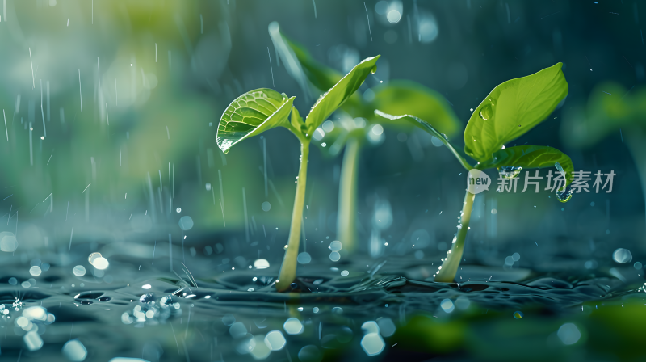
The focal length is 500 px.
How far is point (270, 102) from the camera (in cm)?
11.5
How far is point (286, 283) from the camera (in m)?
0.123
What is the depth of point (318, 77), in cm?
15.6
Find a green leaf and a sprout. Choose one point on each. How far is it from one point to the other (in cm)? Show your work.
Green leaf: at (513, 111), depth ≈ 11.3 cm
Sprout: at (287, 115), depth ≈ 11.3 cm
Gap in the image plane ≈ 5.2 cm
Depth gap = 11.3 − 11.3 = 0.0 cm
Distance = √(gap in the image plane² + depth gap²) = √(5.2² + 0.0²) = 5.2 cm
